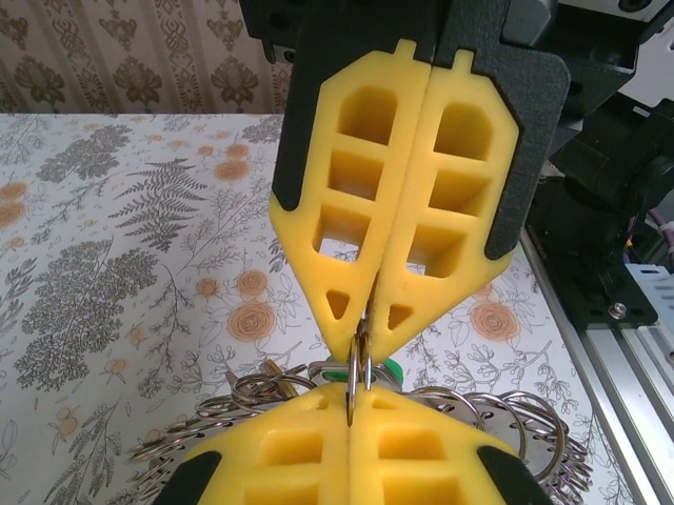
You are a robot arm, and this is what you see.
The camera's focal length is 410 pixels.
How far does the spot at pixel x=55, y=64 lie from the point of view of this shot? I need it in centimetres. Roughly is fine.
58 cm
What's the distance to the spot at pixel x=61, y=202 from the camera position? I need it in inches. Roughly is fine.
17 in
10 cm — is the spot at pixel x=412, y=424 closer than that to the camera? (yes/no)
yes
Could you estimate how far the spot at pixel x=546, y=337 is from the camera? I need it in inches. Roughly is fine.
13 in
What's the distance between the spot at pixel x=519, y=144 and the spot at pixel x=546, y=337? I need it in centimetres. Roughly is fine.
30 cm
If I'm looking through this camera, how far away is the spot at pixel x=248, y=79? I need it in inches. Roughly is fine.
23 in
